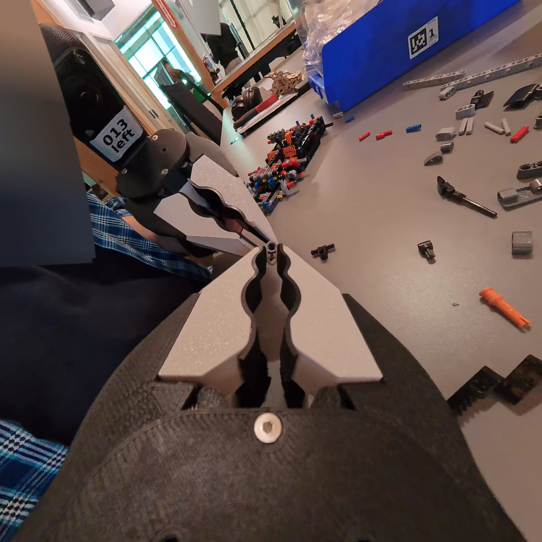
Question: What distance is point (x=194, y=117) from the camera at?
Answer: 0.969 m

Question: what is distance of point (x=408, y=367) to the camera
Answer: 0.066 m

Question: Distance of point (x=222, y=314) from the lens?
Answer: 0.084 m

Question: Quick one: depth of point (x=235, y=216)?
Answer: 0.177 m

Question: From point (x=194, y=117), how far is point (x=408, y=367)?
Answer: 1.189 m

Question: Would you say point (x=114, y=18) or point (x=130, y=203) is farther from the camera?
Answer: Point (x=114, y=18)

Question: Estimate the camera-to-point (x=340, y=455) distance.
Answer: 0.045 m

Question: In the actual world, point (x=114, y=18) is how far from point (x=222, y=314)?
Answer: 6.531 m

